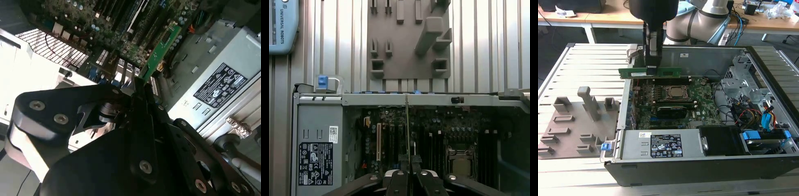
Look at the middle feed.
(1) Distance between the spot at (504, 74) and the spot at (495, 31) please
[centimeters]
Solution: 11.7
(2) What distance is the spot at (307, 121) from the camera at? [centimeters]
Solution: 23.8
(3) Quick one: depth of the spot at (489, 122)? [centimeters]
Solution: 39.4
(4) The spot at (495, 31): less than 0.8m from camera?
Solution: yes
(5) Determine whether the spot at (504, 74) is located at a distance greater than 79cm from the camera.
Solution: no
